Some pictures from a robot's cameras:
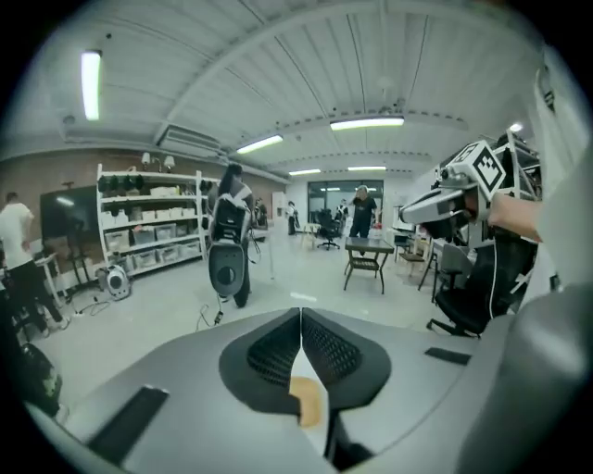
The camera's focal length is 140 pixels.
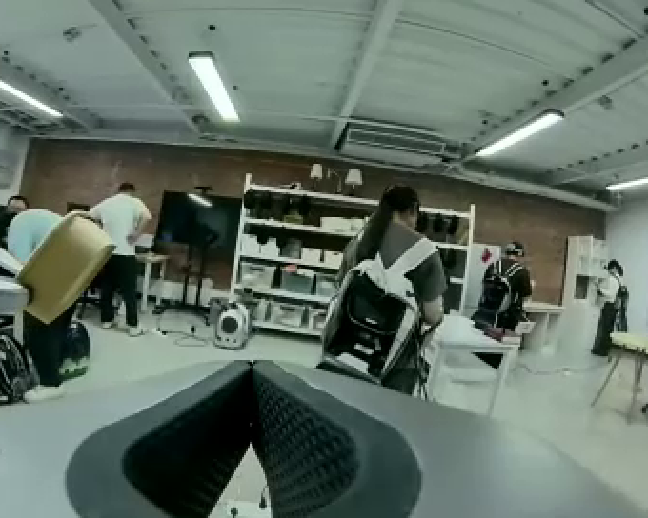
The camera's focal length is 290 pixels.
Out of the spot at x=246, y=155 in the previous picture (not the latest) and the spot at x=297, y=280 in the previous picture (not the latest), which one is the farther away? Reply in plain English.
The spot at x=246, y=155 in the previous picture (not the latest) is deeper.
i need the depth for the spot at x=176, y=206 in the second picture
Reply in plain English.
3.88 meters, roughly.
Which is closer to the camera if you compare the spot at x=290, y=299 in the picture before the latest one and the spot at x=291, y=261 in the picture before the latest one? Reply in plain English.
The spot at x=290, y=299 in the picture before the latest one is closest.
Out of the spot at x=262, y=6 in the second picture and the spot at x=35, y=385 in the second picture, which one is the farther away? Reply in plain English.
The spot at x=262, y=6 in the second picture is further.
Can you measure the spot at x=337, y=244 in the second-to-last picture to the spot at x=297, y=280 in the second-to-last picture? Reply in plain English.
I'd say 2.63 meters.
